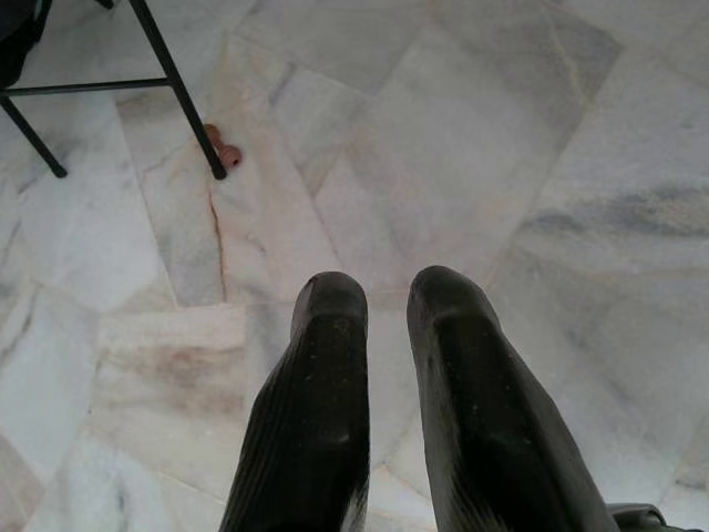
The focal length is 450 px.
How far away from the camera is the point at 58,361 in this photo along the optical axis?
0.868 meters

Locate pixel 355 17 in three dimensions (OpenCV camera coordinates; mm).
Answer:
(-4, -469, 838)

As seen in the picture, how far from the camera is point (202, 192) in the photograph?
0.844 meters

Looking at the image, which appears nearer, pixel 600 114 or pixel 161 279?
pixel 600 114

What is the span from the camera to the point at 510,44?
0.758 m

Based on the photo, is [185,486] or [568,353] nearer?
[568,353]

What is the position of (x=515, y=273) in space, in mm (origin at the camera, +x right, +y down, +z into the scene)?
(232, 10, 654)

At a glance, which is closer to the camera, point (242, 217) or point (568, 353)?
point (568, 353)

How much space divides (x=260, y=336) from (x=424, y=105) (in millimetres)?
478

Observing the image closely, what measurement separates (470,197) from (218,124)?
502mm

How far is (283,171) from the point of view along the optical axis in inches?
31.62

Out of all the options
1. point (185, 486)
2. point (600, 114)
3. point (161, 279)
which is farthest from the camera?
point (161, 279)

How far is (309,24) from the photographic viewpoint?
857mm

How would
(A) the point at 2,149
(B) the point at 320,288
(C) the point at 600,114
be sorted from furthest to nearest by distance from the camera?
(A) the point at 2,149 → (C) the point at 600,114 → (B) the point at 320,288

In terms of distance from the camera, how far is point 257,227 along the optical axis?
793 mm

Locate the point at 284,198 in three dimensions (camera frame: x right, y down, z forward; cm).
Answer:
(-12.8, -11.9, 79.1)

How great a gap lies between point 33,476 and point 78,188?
56.3cm

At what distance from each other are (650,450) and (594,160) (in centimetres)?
40.2

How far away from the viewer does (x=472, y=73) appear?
29.88 inches

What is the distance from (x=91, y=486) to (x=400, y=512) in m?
0.556

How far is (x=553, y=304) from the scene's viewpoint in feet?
2.069

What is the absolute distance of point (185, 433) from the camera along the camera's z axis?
75.4cm

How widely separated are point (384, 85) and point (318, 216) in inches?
10.37
